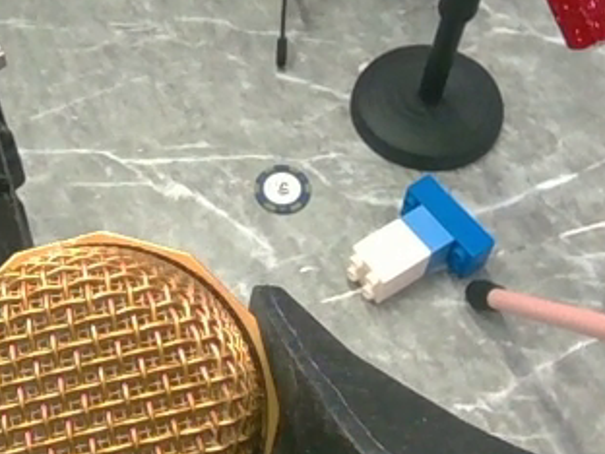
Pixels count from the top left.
How far off is the surface at <204, 132> from whoever took this picture?
(a) 42.5 centimetres (b) 28.3 centimetres (c) 63.9 centimetres
Answer: c
The gold microphone at pixel <92, 443> to the surface at <204, 132>, how far?
(a) 31.8 centimetres (b) 55.1 centimetres
Answer: b
How far apart, point to point, are the surface at <522, 344> and the surface at <547, 237>?
(a) 8.3 centimetres (b) 14.4 centimetres
Answer: a
